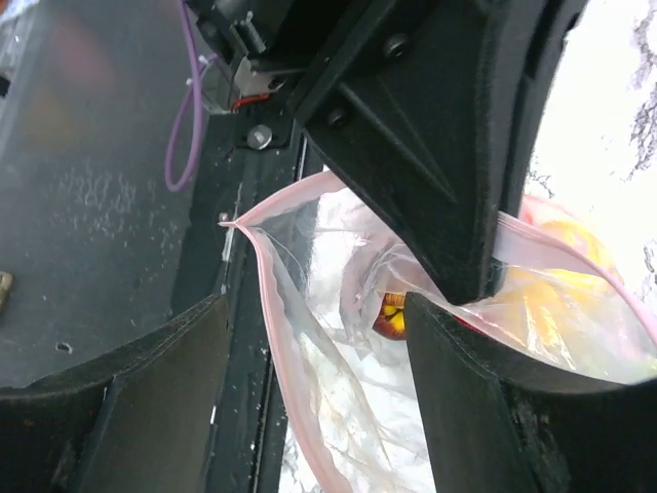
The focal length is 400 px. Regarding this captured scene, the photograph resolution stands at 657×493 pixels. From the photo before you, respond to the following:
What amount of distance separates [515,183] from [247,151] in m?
0.395

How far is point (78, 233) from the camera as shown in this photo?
0.507 m

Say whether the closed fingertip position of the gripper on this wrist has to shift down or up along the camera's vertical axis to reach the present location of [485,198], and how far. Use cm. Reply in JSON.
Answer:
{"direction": "up", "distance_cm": 3.3}

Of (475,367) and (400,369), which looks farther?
(400,369)

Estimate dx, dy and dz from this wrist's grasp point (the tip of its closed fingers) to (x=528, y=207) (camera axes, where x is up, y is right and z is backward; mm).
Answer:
(56, 184, -213)

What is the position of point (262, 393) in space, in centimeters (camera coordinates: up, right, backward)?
(-14.1, -6.7, -39.1)

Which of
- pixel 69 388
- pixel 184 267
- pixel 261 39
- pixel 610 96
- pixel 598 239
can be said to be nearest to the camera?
pixel 69 388

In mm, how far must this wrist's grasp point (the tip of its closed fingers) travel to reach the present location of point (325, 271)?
255

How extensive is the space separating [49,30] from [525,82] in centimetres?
79.4

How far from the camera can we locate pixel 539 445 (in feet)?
0.182

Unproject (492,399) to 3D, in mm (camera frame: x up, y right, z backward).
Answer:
(-25, 26, -66)

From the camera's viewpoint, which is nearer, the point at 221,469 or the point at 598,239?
the point at 598,239

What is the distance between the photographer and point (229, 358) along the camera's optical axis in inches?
16.09

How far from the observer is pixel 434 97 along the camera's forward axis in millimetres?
107

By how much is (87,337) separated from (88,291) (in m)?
0.055

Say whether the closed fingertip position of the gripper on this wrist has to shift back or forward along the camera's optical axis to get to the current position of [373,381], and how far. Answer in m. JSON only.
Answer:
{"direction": "forward", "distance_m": 0.215}

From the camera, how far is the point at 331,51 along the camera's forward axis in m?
0.109

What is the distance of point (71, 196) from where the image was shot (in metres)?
0.528

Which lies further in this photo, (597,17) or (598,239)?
(597,17)

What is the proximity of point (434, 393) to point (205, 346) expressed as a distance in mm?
65

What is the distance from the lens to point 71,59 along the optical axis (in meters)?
0.604

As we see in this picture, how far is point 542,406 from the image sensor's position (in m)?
0.050

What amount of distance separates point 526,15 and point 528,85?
0.064 ft

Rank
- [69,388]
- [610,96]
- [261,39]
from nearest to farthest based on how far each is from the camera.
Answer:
[69,388] → [261,39] → [610,96]

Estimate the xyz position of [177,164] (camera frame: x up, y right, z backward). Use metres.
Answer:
(0.103, -0.189, -0.491)

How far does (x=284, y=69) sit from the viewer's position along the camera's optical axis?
0.387 ft

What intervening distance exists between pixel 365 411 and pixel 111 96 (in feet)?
1.743
